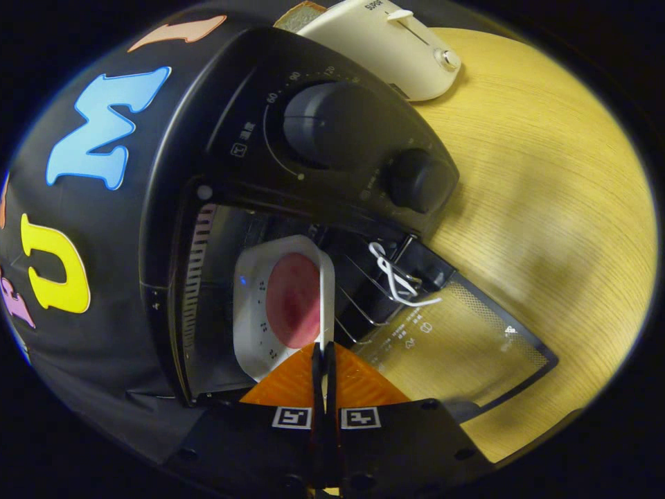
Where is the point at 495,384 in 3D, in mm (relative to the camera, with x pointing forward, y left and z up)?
(114, -134, -123)

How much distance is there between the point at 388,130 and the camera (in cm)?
8.0

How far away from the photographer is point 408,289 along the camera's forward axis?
0.133 metres

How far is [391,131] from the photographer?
0.081 metres

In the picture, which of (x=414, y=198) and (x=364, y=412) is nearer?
(x=364, y=412)

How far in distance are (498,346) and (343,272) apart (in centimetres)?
16.1

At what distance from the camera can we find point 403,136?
0.291 ft

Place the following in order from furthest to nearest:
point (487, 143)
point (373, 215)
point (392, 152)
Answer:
point (487, 143), point (373, 215), point (392, 152)

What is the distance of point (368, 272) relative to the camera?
0.633 feet

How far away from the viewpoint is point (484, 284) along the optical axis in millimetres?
146

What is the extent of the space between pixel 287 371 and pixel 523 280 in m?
0.174

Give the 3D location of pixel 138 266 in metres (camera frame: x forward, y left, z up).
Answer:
(0.061, 0.073, -0.006)

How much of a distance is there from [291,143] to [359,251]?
15.1cm

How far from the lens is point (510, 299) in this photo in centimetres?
12.7

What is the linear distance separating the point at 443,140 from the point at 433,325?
0.659ft

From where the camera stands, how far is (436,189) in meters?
0.106

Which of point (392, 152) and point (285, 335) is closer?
point (392, 152)

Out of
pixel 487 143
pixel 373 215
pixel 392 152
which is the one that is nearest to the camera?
pixel 392 152

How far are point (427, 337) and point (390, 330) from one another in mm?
40

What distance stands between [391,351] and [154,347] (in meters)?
0.200

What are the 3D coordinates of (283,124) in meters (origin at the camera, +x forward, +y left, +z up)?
(0.062, 0.016, 0.047)

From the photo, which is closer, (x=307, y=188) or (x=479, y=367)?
(x=307, y=188)

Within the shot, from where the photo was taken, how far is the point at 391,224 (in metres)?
0.132
